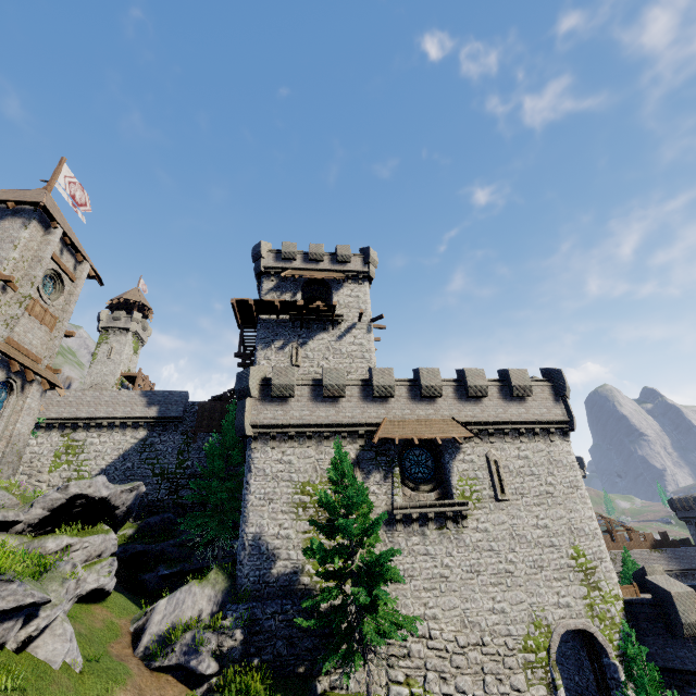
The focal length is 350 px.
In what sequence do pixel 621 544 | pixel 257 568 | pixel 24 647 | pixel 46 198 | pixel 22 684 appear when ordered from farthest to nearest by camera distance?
pixel 621 544
pixel 46 198
pixel 257 568
pixel 24 647
pixel 22 684

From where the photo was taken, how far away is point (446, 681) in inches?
593

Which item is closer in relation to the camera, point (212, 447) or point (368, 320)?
point (212, 447)

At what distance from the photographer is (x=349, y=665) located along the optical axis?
11633 millimetres

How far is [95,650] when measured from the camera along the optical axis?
43.3 feet

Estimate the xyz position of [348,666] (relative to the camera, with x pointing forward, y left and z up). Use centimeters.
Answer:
(1156, -2, -1057)

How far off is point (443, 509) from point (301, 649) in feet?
29.6

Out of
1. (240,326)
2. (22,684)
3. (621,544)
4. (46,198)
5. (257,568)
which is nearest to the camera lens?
(22,684)

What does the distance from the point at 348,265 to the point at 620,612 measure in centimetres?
2939

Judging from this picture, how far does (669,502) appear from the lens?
59.6 meters

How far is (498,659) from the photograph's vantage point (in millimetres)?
15938

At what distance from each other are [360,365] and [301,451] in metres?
10.6

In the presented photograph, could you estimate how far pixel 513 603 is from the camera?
1728cm

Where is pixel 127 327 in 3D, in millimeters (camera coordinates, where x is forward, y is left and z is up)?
(60062, 38008, 3472)

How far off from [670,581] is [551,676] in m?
7.87

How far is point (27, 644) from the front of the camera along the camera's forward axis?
10.7 metres

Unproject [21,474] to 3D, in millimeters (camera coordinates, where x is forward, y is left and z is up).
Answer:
(28438, 26705, -10353)

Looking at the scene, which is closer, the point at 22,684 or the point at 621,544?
the point at 22,684

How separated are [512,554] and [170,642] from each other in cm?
1651

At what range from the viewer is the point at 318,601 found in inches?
545

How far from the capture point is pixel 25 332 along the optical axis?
20.1 metres

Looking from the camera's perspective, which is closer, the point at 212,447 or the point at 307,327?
the point at 212,447

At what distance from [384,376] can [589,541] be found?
1432 centimetres
